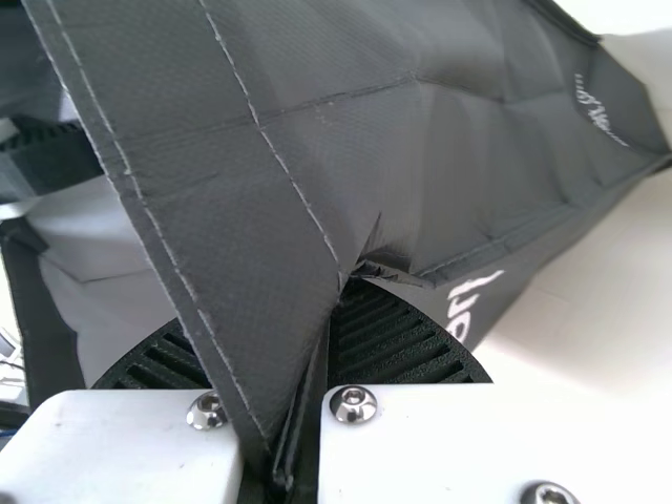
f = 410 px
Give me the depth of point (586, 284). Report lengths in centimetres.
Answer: Depth: 35.3 centimetres.
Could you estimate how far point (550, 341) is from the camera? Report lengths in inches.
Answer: That's 13.9 inches.
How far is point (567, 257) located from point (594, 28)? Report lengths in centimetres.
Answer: My estimate is 19.0 centimetres.
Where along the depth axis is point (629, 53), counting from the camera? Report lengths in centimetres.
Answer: I'd estimate 32.7 centimetres.
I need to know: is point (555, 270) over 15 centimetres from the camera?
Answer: Yep.
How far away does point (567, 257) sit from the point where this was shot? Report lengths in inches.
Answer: Estimated at 14.7 inches.
